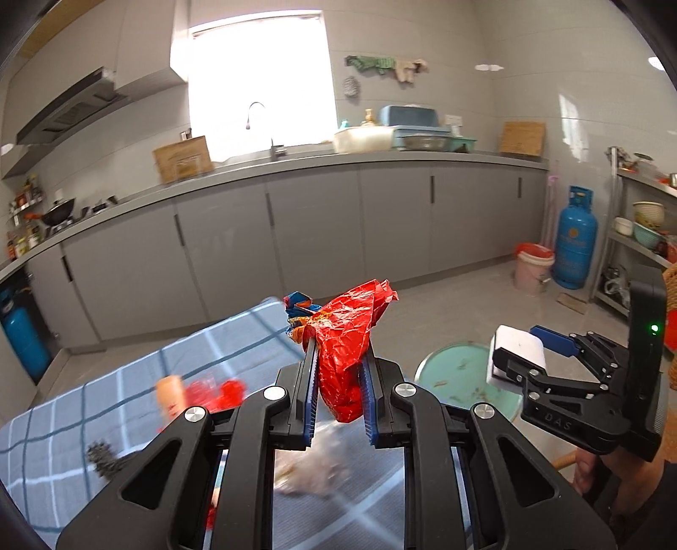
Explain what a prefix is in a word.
A prefix is a group of letters added to the start of a word to change its meaning, such as "re-" in "rewrite".
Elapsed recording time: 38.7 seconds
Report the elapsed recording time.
38.7 seconds
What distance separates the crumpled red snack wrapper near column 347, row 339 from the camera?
10.8 centimetres.
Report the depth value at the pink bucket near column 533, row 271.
117.5 centimetres.
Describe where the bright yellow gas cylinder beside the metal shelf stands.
The gas cylinder beside the metal shelf is blue, not yellow, and it stands on the floor near the end of the counter.
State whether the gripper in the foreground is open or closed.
Mostly closed, gripping an item
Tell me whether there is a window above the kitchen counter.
Yes, there is a bright window above the counter.
